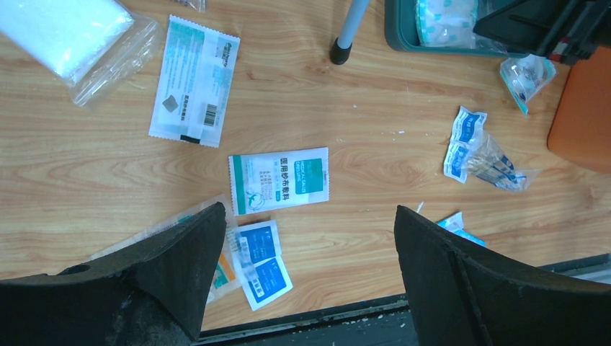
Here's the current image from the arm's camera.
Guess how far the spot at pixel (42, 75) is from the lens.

Maybe 9.2 in.

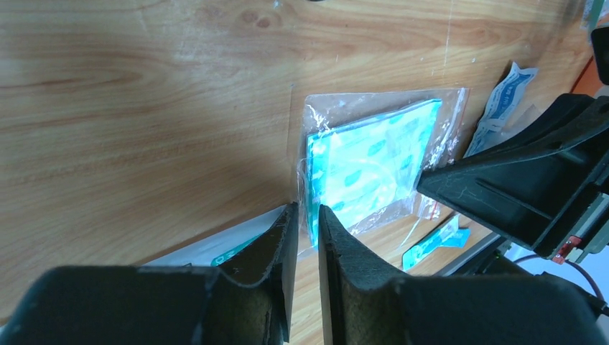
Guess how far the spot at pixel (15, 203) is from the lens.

Maybe 3.2 in.

